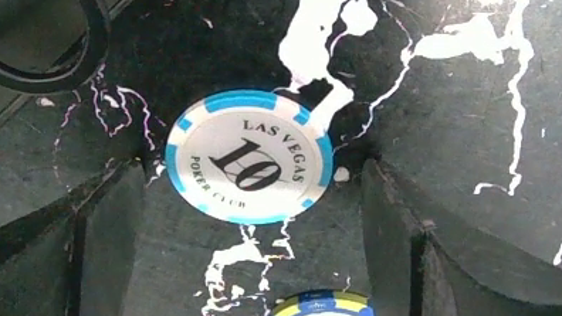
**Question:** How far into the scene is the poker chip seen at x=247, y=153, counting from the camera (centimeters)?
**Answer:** 14.6 cm

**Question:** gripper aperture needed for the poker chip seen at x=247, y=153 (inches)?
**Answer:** 1.6 in

